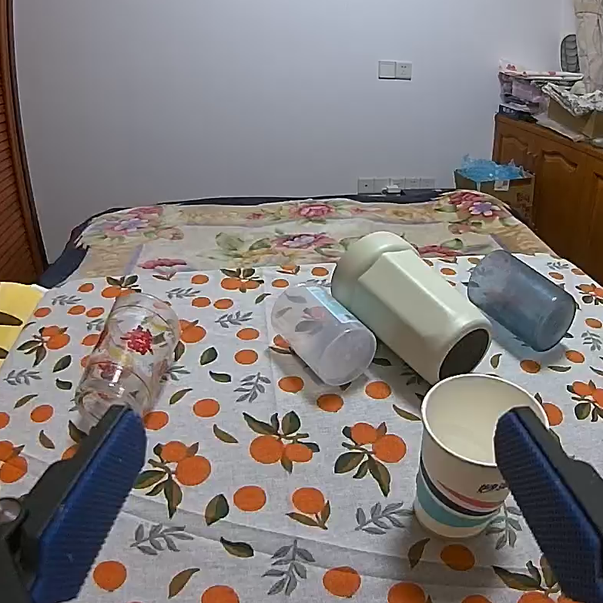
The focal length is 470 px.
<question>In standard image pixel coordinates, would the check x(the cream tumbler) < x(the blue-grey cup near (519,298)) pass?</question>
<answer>yes</answer>
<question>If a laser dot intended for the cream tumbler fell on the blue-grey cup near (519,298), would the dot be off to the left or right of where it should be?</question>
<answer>right</answer>
